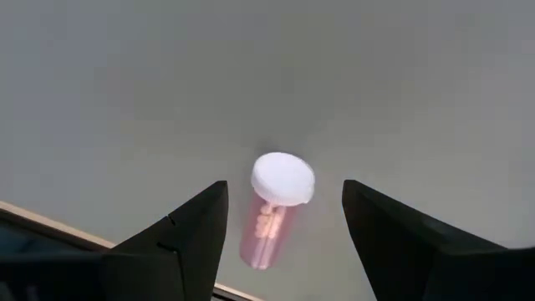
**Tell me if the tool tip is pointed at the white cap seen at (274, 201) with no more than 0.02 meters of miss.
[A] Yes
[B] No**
[A] Yes

